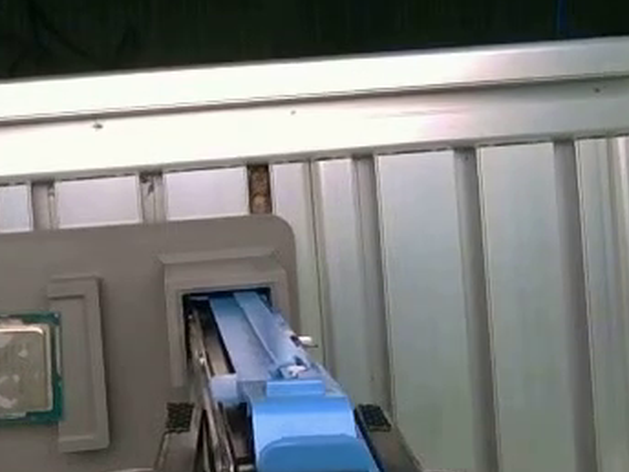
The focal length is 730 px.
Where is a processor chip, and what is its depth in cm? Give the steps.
Pixel: (4, 368)
Edge pixels: (4, 316), (8, 421)
Apparent span = √((8 − 4)² + (421 − 316)²) = 105 px
Actual span ≈ 3.5 cm
Distance = focal length × actual span / apparent span = 730 × 3.5 / 105 = 24.3 cm
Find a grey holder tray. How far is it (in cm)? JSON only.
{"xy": [130, 258], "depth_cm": 25.4}
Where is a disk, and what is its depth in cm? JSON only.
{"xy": [284, 441], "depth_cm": 11.3}
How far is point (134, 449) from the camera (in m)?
0.25
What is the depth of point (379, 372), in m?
0.27
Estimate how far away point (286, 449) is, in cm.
11.1
